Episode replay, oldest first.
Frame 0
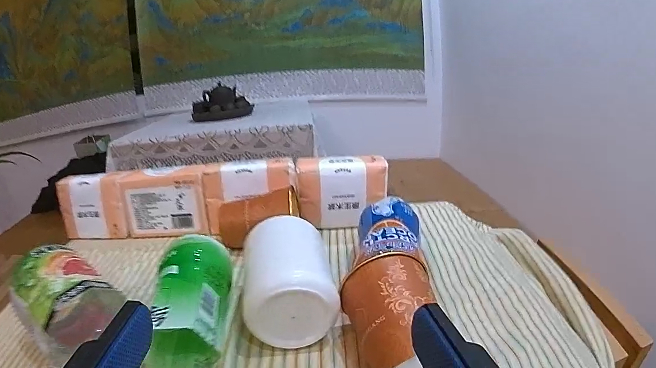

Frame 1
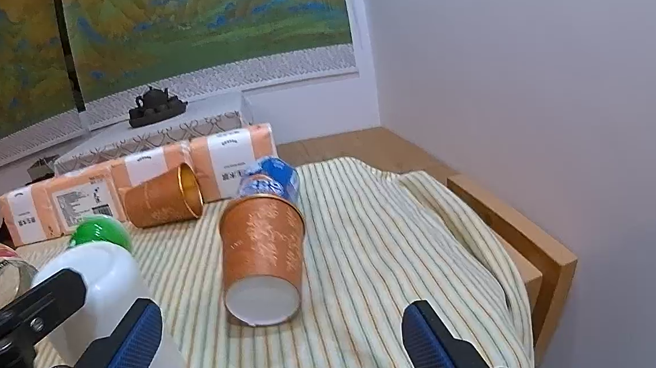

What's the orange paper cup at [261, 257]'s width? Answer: I'd say 5.8 cm.
